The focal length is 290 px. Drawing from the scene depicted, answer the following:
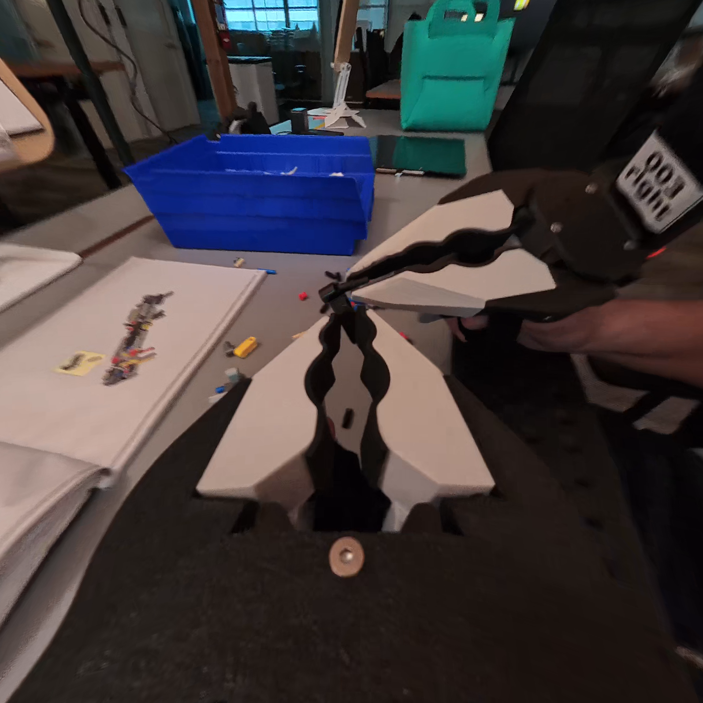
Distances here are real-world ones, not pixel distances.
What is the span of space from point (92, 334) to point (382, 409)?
345 mm

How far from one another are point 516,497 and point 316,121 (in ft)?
4.921

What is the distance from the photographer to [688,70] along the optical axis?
2.742 metres

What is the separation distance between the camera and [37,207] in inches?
92.23

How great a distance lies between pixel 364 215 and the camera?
1.191ft

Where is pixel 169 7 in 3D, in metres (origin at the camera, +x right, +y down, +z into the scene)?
(-2.494, -4.704, 4.038)

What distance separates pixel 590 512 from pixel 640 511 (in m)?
0.130

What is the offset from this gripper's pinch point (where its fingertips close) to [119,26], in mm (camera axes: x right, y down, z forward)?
(-2719, -3791, 3305)

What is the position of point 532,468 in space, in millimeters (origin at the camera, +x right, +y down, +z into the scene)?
(42, 27, 68)

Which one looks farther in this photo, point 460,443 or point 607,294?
point 607,294

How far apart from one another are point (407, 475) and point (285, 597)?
0.033 metres

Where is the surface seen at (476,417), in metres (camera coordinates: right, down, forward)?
(0.035, 0.018, 0.082)

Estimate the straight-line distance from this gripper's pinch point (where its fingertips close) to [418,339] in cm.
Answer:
15.6

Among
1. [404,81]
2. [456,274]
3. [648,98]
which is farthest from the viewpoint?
[648,98]

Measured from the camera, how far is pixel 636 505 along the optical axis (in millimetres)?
243

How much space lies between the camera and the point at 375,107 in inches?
93.46

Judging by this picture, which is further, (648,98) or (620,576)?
(648,98)

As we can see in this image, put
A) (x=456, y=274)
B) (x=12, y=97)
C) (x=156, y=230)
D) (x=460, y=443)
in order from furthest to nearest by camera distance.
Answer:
(x=156, y=230), (x=12, y=97), (x=456, y=274), (x=460, y=443)

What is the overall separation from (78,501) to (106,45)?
5.586 meters

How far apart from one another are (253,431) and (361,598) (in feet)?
0.149

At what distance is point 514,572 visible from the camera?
48 mm

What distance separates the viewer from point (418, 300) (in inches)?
5.63

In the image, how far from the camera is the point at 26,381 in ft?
0.833

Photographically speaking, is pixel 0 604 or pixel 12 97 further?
pixel 12 97

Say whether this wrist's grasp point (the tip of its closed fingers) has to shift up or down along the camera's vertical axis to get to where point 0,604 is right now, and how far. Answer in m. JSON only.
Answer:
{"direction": "down", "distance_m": 0.139}

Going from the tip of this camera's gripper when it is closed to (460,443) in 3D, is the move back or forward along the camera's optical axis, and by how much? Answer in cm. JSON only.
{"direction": "back", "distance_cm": 7.8}

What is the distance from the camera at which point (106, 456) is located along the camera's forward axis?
208 mm
